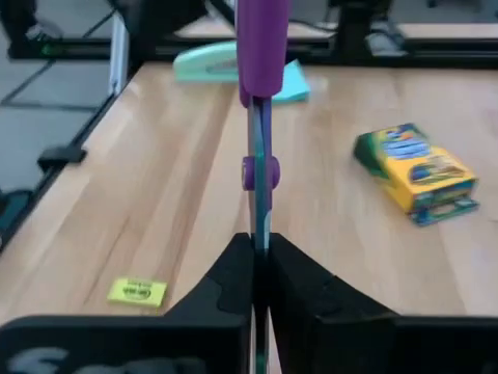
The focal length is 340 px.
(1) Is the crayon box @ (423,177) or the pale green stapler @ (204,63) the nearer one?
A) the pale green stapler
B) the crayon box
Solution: B
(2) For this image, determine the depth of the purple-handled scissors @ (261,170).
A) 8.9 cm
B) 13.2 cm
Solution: A
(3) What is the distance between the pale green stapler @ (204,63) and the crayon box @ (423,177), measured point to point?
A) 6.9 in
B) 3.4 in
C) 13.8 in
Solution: C
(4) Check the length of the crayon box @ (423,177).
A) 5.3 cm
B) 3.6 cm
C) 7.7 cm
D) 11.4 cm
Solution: D
